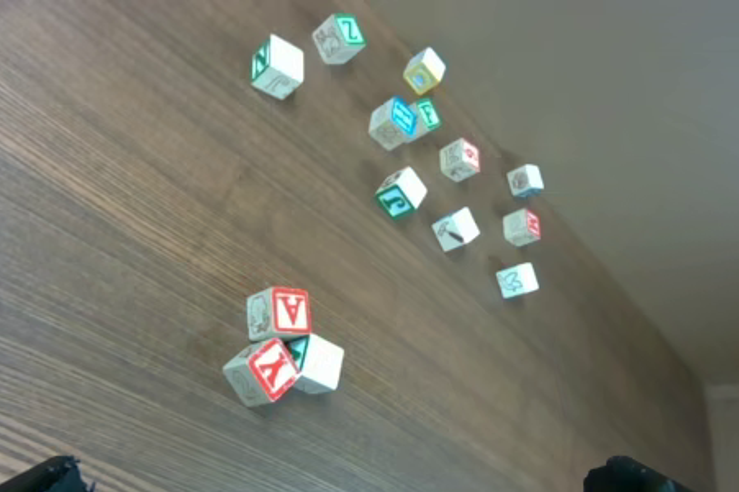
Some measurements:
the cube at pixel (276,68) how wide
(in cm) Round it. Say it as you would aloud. four centimetres
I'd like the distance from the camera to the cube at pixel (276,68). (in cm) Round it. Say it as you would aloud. thirty-nine centimetres
